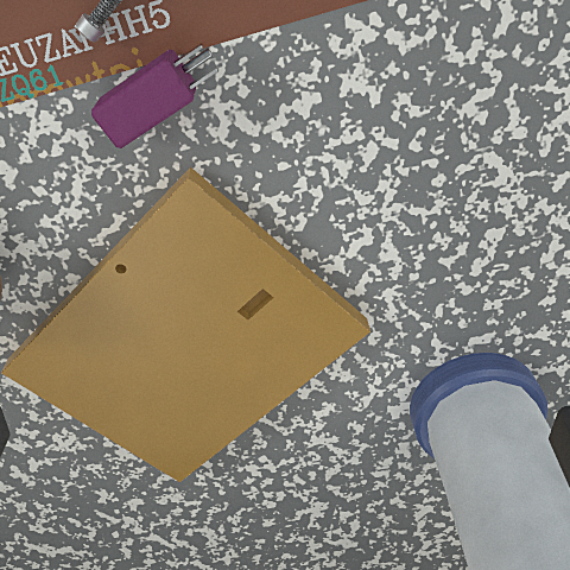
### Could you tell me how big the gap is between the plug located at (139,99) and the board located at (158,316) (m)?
0.03 metres.

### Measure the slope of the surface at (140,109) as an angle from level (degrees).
0 degrees.

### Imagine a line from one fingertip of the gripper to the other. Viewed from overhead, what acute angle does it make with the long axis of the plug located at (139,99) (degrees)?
32 degrees.

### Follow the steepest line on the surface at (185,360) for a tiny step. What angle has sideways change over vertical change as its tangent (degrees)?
90 degrees.

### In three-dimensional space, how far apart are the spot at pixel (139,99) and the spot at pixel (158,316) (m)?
0.14 metres.

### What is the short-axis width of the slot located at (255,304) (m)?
0.01 metres.

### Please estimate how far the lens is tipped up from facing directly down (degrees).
32 degrees.

